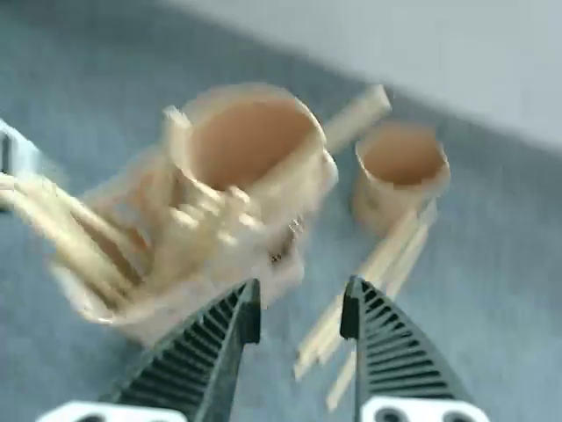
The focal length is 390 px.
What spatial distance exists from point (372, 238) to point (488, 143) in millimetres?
198

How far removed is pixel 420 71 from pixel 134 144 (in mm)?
349

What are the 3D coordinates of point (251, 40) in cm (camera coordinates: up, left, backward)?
(22.8, 5.3, -52.8)

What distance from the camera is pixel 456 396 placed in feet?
0.26

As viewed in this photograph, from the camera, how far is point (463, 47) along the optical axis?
448 mm

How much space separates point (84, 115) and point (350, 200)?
0.991 feet

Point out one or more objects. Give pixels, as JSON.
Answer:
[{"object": "basket", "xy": [176, 265]}]

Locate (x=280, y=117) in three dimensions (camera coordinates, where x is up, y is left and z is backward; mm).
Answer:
(54, 6, -228)

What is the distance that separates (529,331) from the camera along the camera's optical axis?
34.0cm

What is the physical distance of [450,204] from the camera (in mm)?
404

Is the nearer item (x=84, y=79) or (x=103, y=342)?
(x=103, y=342)

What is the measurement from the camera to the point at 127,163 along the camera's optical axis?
0.40m

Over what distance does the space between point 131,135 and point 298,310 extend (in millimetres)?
256

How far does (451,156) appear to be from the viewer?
17.34 inches

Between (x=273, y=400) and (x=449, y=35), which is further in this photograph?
(x=449, y=35)

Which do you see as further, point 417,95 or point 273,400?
point 417,95

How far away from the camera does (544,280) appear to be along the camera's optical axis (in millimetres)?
367

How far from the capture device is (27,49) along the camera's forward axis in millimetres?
484
